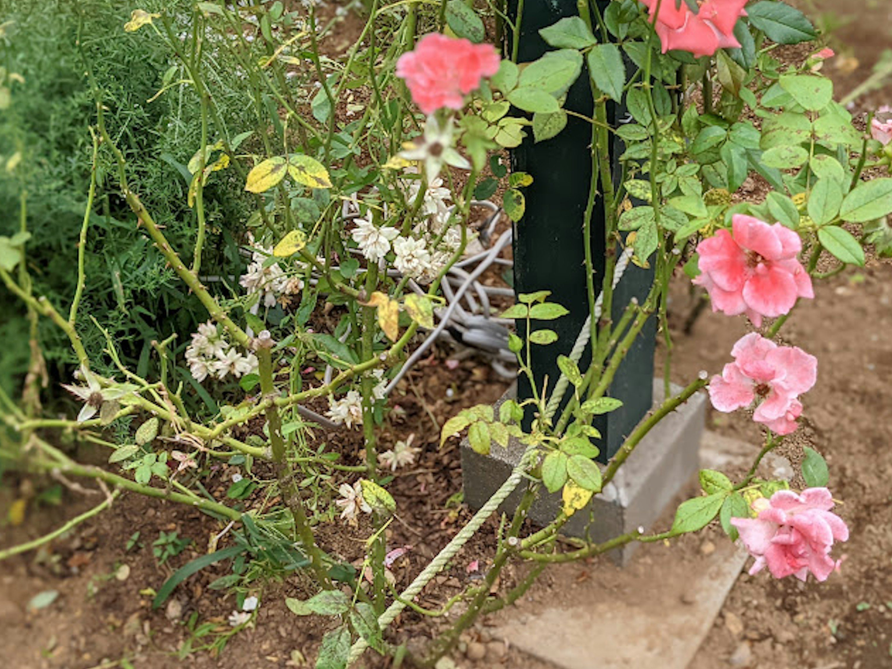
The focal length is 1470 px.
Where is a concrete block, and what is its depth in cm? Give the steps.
Position in the image: (626, 488)
Edges: (465, 501), (698, 461)
Apparent size = √((698 - 465)² + (501 - 461)²) = 236 px
Physical size ≈ 21.8 cm
Distance from the camera = focal length · physical size / apparent size = 1470 · 21.8 / 236 = 135.8 cm
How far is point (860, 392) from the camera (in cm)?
165.3
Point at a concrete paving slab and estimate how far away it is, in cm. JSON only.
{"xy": [638, 621], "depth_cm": 133.4}
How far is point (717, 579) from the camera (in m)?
1.38
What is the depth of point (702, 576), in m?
1.38
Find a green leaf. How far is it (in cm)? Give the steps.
Position in the image: (191, 571)
Edges: (150, 603), (239, 545)
Apparent size = √((239 - 150)² + (603 - 545)²) = 106 px
Physical size ≈ 8.5 cm
Distance from the camera = focal length · physical size / apparent size = 1470 · 8.5 / 106 = 117.9 cm
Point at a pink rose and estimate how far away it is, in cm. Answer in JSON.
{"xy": [708, 8], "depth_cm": 97.6}
